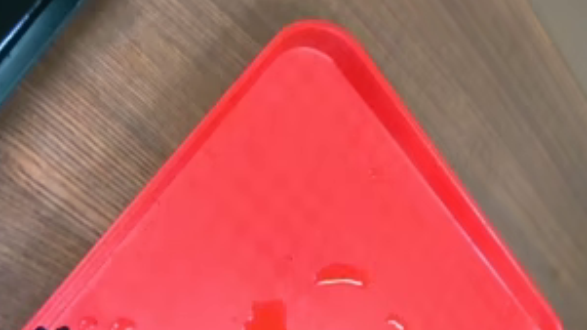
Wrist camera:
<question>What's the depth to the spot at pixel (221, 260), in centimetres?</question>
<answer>From the viewpoint of this photo, the spot at pixel (221, 260) is 35.7 cm away.</answer>
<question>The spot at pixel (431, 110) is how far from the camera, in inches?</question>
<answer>In camera coordinates, the spot at pixel (431, 110) has a depth of 18.4 in.</answer>
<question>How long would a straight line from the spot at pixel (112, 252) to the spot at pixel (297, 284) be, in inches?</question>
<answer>The spot at pixel (112, 252) and the spot at pixel (297, 284) sit about 4.4 in from each other.</answer>
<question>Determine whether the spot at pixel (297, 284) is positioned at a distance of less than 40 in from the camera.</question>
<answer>yes</answer>
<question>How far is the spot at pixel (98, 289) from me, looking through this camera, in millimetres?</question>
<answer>Seen from the camera, the spot at pixel (98, 289) lies at a depth of 319 mm.</answer>
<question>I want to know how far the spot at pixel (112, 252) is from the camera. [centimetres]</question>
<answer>Seen from the camera, the spot at pixel (112, 252) lies at a depth of 32.3 cm.</answer>
